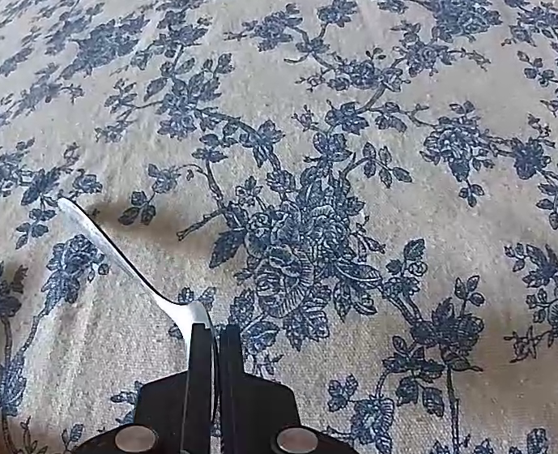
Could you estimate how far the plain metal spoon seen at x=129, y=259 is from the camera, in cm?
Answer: 19.5 centimetres.
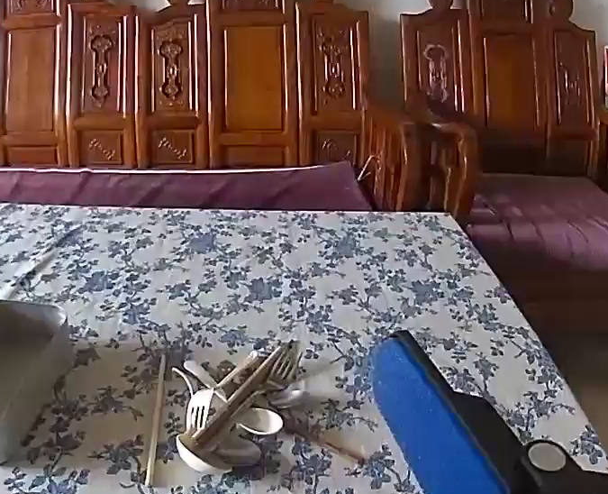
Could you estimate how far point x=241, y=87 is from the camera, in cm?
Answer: 158.9 centimetres.
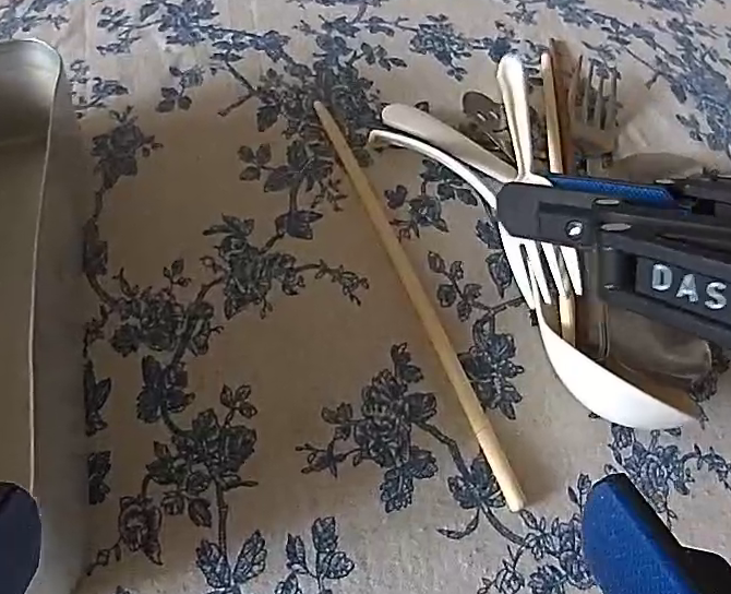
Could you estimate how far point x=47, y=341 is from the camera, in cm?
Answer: 16.9 centimetres.
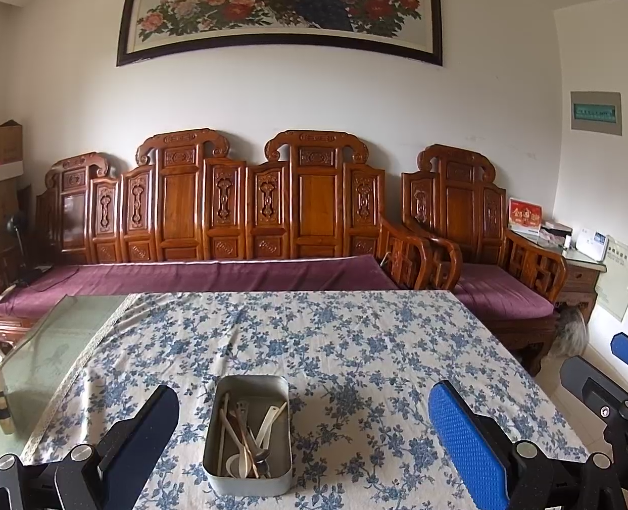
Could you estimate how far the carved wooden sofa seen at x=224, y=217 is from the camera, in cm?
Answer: 152.8 centimetres.
